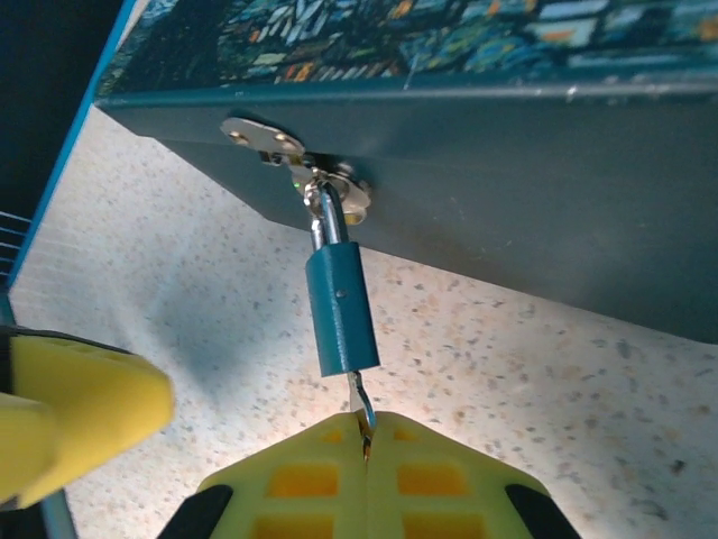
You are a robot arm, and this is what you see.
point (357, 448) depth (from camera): 75 mm.
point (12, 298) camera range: 471 mm.
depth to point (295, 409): 183 mm.
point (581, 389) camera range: 120 mm.
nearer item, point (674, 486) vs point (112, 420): Point (674, 486).
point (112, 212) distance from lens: 353 mm.
